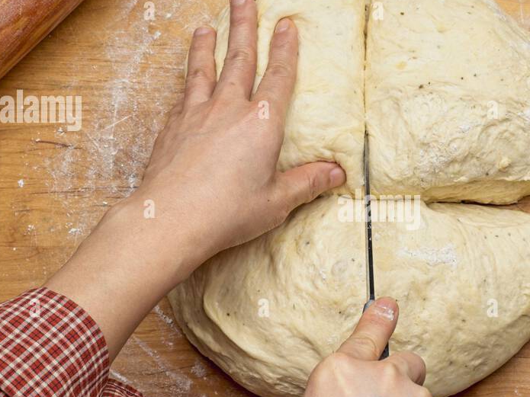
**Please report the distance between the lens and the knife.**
0.813 m.

